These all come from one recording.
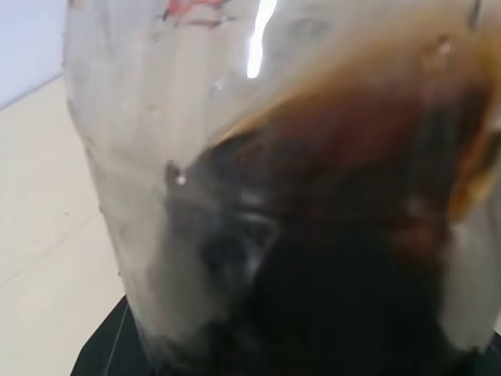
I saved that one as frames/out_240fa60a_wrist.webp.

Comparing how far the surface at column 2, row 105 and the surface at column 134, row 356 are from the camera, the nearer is the surface at column 134, row 356.
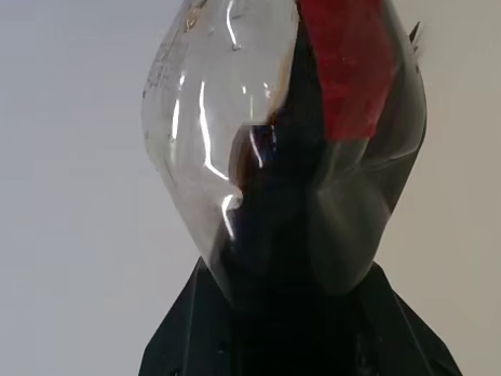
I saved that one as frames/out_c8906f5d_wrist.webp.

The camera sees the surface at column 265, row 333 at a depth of 6.6 cm.
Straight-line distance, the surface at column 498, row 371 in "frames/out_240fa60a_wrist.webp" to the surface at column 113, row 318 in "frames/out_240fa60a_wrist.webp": 6.8 cm.
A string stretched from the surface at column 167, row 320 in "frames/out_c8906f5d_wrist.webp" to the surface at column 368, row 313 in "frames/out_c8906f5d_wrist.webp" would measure 3.2 cm.
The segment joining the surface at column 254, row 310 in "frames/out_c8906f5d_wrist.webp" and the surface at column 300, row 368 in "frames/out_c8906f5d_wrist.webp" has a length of 1.3 cm.
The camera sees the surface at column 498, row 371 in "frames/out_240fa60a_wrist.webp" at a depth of 7.0 cm.
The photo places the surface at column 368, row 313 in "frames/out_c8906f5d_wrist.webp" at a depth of 6.6 cm.
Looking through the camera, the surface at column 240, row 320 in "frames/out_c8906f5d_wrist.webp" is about 6.6 cm away.
